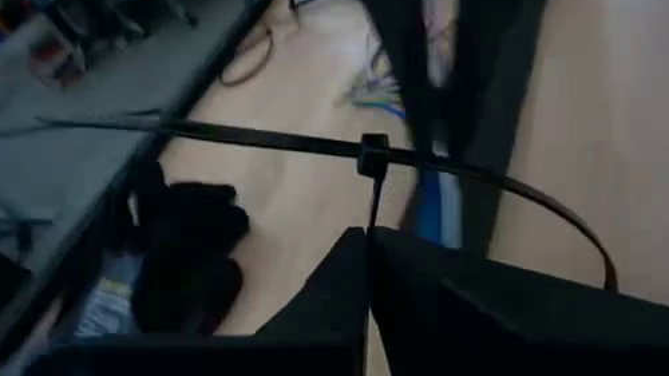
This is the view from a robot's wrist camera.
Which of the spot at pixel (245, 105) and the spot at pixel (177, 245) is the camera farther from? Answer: It's the spot at pixel (245, 105).
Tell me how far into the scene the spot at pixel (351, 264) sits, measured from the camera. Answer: It's about 3.2 in away.
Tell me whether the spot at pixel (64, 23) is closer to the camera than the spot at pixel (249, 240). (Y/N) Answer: N
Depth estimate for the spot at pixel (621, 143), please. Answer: Somewhere near 9.1 in.
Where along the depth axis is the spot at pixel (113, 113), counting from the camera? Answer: Maybe 106.9 in.
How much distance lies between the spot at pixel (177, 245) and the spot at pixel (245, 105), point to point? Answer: They're about 7.9 in apart.
